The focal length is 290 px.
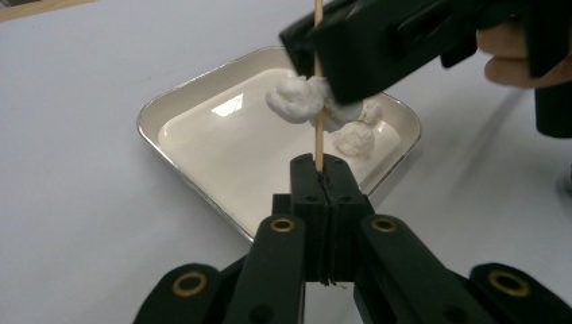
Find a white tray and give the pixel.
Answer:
[204,135]

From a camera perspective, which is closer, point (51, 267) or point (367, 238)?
point (367, 238)

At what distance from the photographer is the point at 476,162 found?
0.674ft

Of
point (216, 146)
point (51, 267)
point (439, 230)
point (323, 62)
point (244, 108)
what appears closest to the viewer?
point (323, 62)

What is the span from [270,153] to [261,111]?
44 mm

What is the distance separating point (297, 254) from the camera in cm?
6.0

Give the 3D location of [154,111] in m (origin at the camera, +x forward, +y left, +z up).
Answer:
(0.198, 0.089, 0.034)

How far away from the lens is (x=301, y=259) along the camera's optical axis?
0.059 metres

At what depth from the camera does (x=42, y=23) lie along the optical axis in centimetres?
29.3

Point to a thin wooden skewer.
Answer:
(320, 135)

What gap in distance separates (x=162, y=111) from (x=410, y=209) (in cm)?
17.6

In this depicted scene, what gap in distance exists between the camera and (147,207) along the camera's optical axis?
16.6cm

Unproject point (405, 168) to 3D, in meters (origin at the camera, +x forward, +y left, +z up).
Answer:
(0.198, -0.081, -0.004)

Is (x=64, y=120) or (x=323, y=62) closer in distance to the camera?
(x=323, y=62)

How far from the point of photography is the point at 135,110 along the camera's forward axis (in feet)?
0.719

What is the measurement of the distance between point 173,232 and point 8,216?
89 millimetres

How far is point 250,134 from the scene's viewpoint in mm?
208

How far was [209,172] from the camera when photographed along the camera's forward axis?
0.602 ft

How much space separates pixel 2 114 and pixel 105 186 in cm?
11.2
